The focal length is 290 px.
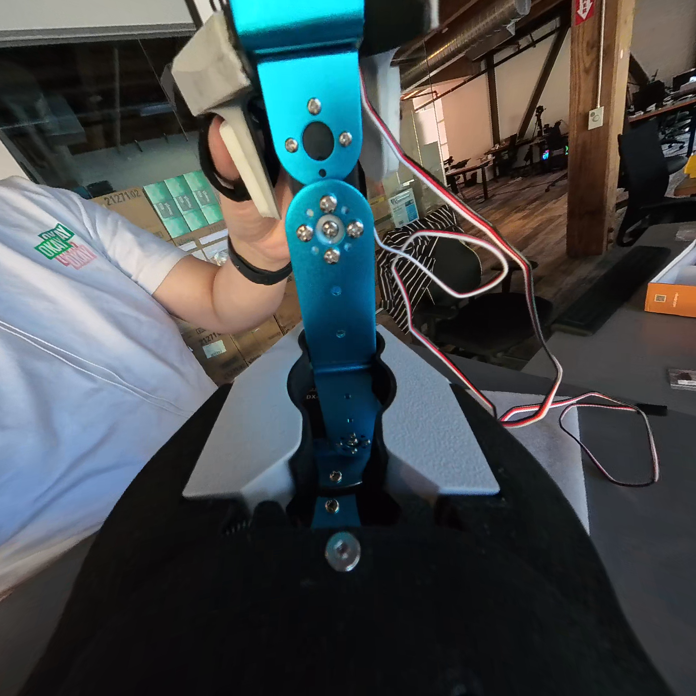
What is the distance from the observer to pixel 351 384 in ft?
0.39

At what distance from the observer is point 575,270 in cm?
256.3

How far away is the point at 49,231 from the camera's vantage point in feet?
1.12

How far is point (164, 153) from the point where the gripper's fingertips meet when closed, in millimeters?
5279

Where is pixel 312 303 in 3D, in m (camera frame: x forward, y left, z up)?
(0.097, 0.012, 0.015)

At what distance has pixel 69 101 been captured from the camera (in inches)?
108.25

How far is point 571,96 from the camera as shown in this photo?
7.432 feet

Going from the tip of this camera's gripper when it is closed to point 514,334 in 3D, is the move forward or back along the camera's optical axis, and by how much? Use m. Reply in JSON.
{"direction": "forward", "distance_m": 1.174}

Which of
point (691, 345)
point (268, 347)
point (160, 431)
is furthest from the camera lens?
point (268, 347)

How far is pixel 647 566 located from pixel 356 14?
0.24 m

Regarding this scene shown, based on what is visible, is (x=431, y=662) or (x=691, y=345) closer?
(x=431, y=662)

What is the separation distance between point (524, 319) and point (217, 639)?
63.58 inches

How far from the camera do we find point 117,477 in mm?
327

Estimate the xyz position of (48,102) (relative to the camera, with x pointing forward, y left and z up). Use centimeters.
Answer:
(262.3, 269.1, 220.3)

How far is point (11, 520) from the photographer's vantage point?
28.0 centimetres

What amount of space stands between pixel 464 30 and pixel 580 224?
4.12 meters

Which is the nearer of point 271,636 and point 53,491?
point 271,636

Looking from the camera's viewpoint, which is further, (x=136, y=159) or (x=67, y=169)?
(x=136, y=159)

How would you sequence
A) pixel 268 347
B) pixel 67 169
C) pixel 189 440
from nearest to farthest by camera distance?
pixel 189 440, pixel 268 347, pixel 67 169

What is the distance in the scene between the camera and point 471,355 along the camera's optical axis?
1711mm

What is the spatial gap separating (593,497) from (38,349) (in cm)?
49.5

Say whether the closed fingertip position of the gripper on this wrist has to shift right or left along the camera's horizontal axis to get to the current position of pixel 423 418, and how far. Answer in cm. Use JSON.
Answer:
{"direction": "right", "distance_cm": 2.2}

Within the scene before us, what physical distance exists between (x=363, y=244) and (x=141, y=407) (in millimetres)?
395

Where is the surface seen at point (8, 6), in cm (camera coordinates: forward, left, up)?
(140.1, 162.8, 163.8)

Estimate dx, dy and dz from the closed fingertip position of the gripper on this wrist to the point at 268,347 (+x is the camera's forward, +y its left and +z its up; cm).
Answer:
(249.3, 71.9, -1.2)

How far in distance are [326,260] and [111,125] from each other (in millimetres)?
4935

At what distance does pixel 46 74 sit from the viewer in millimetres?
2371
